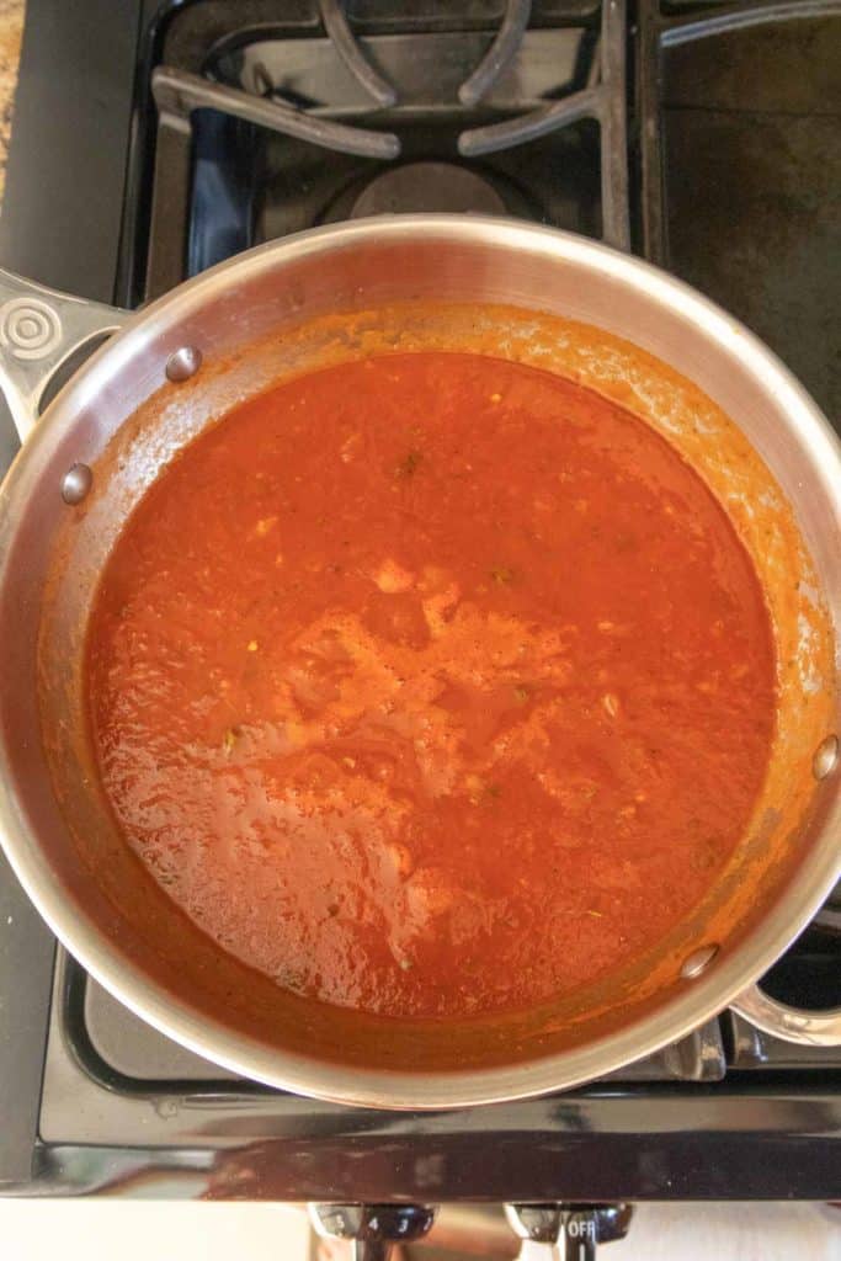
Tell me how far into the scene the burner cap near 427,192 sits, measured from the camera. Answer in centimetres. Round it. Roughly 84 centimetres.
